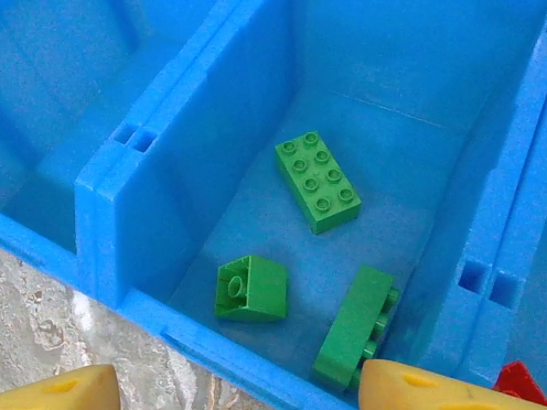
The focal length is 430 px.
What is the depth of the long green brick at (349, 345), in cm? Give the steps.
Physical size ≈ 6.5 cm
Endpoints: (331, 386), (384, 273)
Size in pixels = √((384 - 331)² + (386 - 273)²) = 125 px
Distance from the camera = focal length × physical size / size in pixels = 430 × 6.5 / 125 = 22.4 cm
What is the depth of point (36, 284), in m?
0.29
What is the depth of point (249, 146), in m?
0.29
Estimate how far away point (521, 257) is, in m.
0.15
